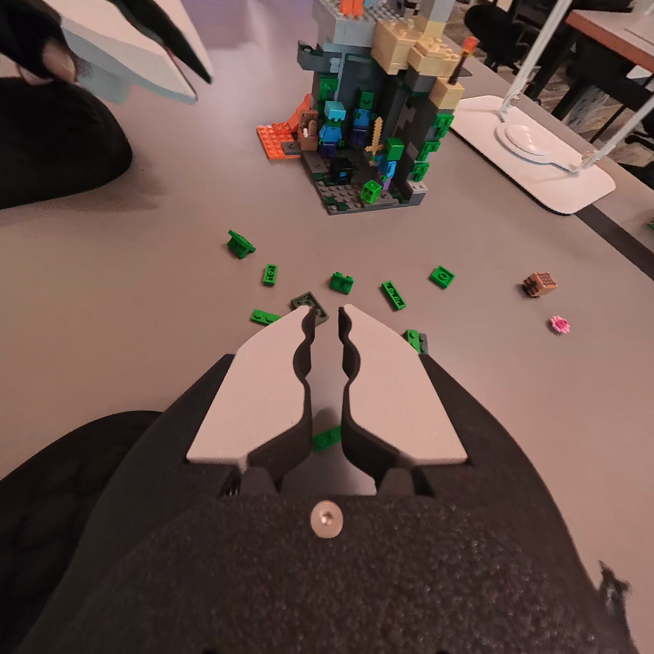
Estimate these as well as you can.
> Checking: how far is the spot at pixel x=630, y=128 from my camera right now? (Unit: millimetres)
297 millimetres.
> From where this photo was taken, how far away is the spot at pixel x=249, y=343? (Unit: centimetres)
10.0 centimetres.
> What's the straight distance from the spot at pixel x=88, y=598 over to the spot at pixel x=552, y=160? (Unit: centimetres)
51.5 centimetres.
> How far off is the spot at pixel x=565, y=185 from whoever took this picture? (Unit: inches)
13.2 inches.
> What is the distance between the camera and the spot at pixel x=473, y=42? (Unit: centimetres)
18.1 centimetres.
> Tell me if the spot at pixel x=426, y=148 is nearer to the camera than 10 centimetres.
Nope.
